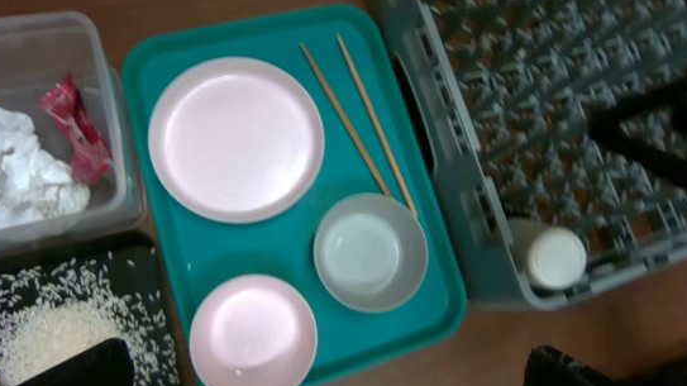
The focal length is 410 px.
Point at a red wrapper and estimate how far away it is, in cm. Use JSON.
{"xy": [63, 103], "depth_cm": 41.2}
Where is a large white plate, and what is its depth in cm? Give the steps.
Pixel: (234, 125)
Edge pixels: (149, 139), (323, 139)
Size in pixels = 323 − 149 = 174 px
Real size ≈ 18.4 cm
Depth = focal length × real size ÷ size in pixels = 410 × 18.4 ÷ 174 = 43.4 cm
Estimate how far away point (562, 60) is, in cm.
51.0
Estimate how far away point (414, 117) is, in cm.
48.6
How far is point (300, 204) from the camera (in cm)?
46.1
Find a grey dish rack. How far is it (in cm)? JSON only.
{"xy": [519, 57], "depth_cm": 51.4}
